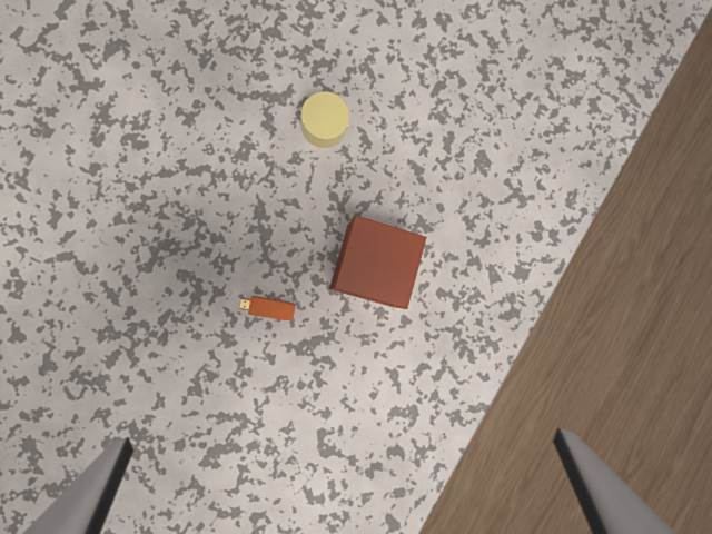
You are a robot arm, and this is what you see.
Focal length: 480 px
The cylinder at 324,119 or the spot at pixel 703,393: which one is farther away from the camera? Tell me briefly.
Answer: The spot at pixel 703,393 is further.
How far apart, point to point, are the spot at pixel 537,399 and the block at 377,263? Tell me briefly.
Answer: ~119.3 centimeters
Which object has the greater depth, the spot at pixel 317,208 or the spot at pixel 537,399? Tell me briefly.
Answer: The spot at pixel 537,399 sits farther back.
